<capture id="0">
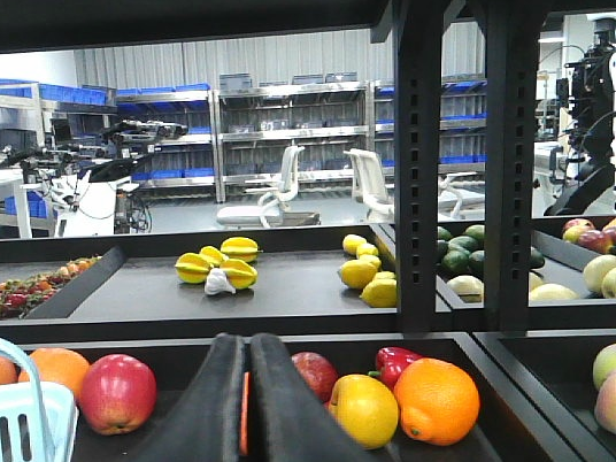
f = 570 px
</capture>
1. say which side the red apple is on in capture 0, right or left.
left
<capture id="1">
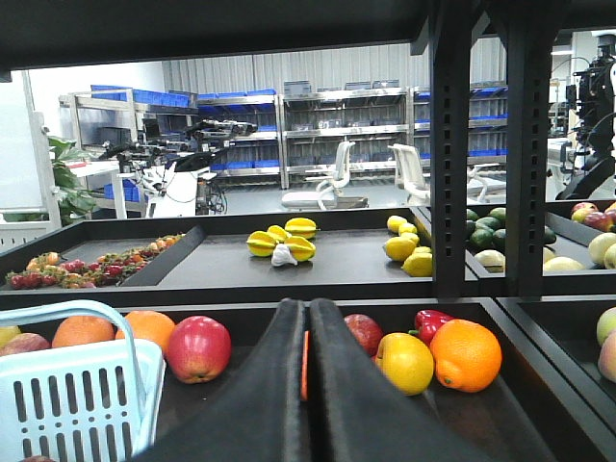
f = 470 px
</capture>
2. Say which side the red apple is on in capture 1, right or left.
left
